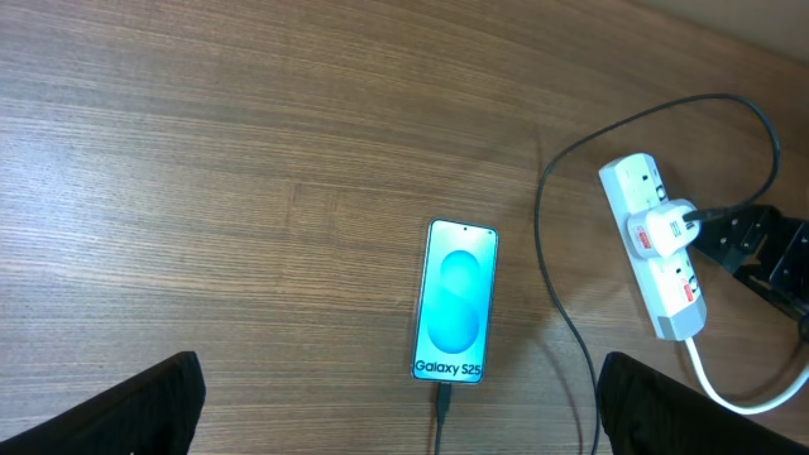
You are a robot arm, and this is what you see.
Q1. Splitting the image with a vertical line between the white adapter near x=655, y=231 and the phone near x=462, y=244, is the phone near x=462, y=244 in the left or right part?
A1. left

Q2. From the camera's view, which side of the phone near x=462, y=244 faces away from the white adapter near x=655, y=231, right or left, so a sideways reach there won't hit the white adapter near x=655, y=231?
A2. left

